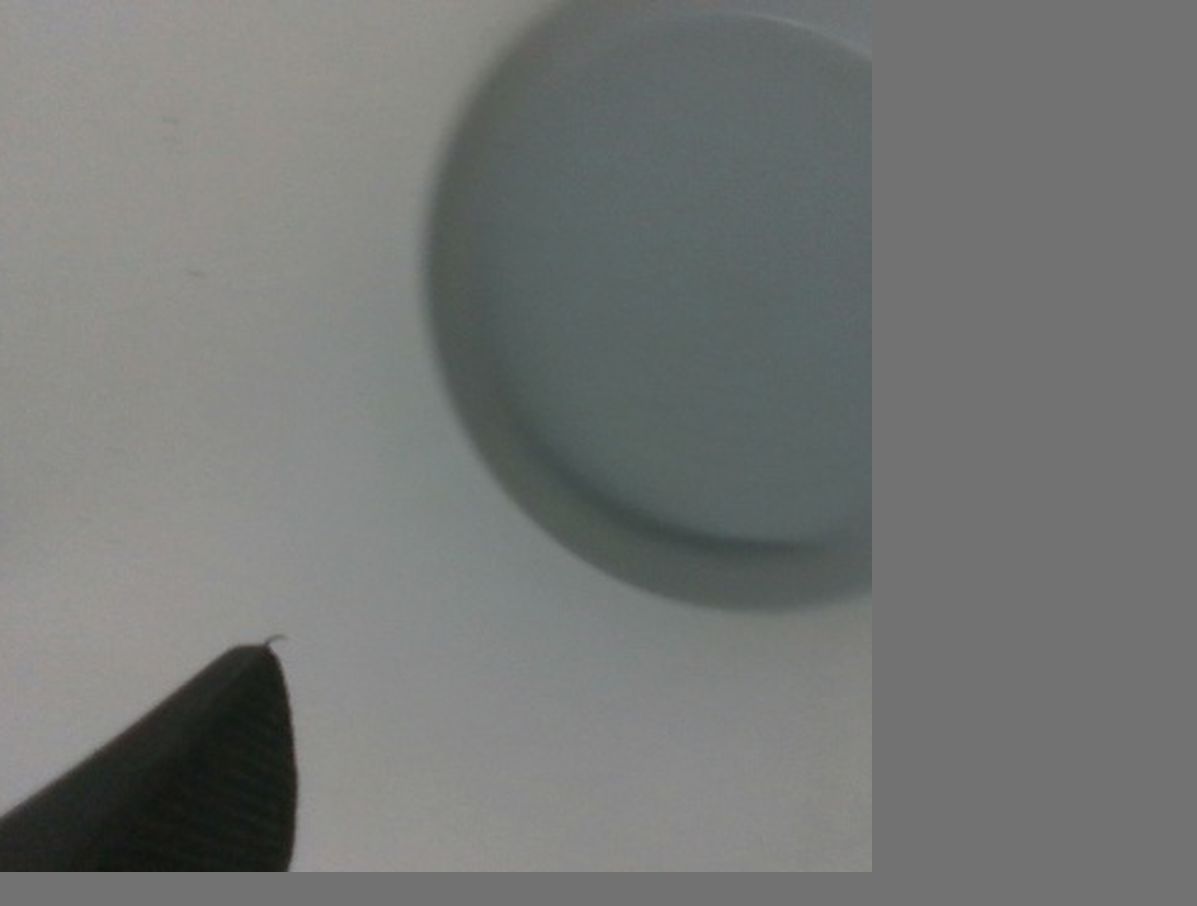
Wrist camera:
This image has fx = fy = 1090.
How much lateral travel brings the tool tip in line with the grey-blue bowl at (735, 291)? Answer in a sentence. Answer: The horizontal offset in the image from the tool tip to the grey-blue bowl at (735, 291) is 4.0 cm right.
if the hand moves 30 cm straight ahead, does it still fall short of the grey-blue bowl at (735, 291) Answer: No.
